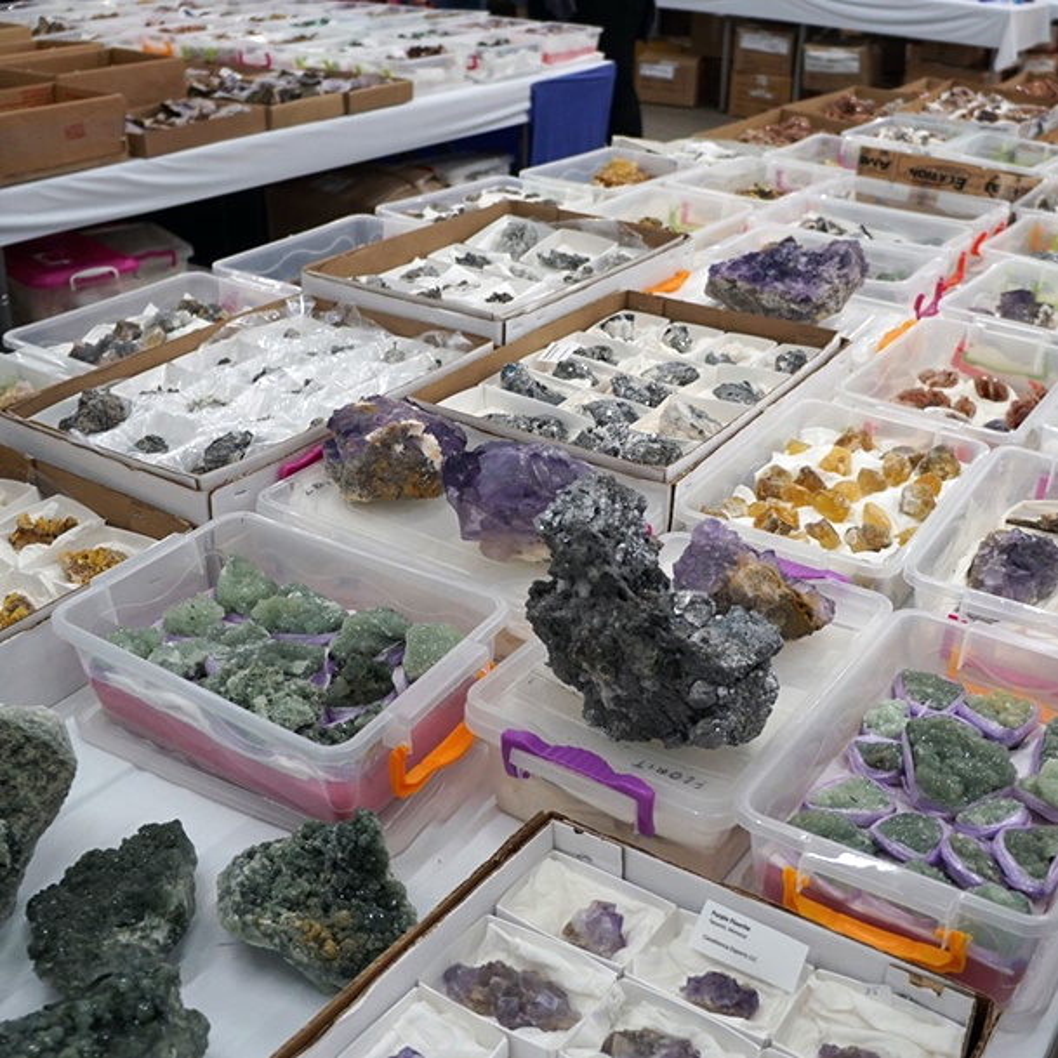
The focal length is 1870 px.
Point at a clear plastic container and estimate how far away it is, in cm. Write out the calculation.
Pixel: (247, 730)
Edge pixels: (52, 626), (462, 695)
Size in the image = √((462 − 52)² + (695 − 626)²) = 416 px
Actual size ≈ 33.2 cm
Depth = focal length × actual size ÷ size in the image = 1870 × 33.2 ÷ 416 = 149.2 cm
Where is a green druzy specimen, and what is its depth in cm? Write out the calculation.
Pixel: (318, 899)
Edge pixels: (218, 895), (410, 904)
Size in the image = √((410 − 218)² + (904 − 895)²) = 192 px
Actual size ≈ 13.6 cm
Depth = focal length × actual size ÷ size in the image = 1870 × 13.6 ÷ 192 = 132.5 cm
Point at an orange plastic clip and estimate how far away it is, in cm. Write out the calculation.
Pixel: (874, 933)
Edge pixels: (782, 893), (965, 965)
Size in the image = √((965 − 782)² + (965 − 893)²) = 197 px
Actual size ≈ 13.7 cm
Depth = focal length × actual size ÷ size in the image = 1870 × 13.7 ÷ 197 = 130.0 cm
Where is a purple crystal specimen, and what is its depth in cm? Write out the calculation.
Pixel: (791, 280)
Edge pixels: (706, 289), (866, 271)
Size in the image = √((866 − 706)² + (289 − 271)²) = 161 px
Actual size ≈ 19.2 cm
Depth = focal length × actual size ÷ size in the image = 1870 × 19.2 ÷ 161 = 223.0 cm
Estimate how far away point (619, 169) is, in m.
2.968
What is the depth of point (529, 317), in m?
2.110
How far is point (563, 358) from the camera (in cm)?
208.9
